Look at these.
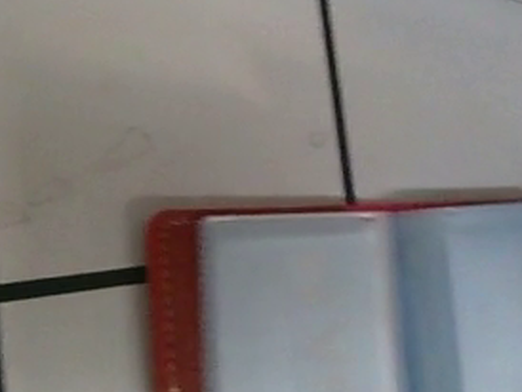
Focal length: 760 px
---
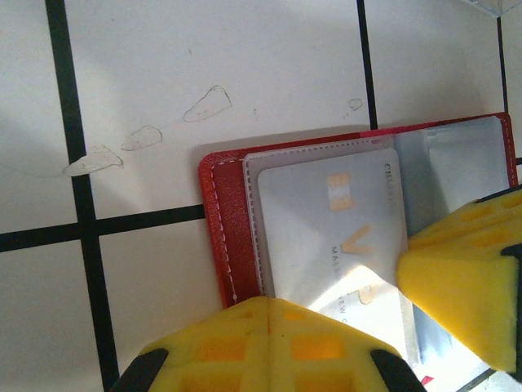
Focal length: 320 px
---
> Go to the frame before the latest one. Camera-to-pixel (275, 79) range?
It's about 20.2cm away.
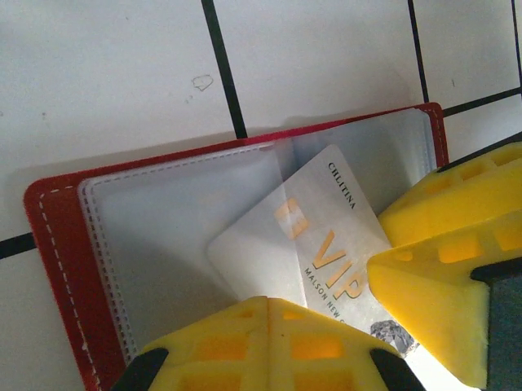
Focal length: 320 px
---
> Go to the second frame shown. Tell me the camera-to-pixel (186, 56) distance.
Maybe 8.8cm.
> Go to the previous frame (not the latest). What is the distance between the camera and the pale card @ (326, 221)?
Looks like 9.9cm.
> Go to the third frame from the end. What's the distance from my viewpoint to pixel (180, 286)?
The depth is 17.3cm.
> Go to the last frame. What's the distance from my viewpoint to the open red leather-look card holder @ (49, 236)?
It's roughly 7.4cm from the lens.
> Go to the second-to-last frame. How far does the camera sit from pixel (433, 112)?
Maybe 13.9cm.
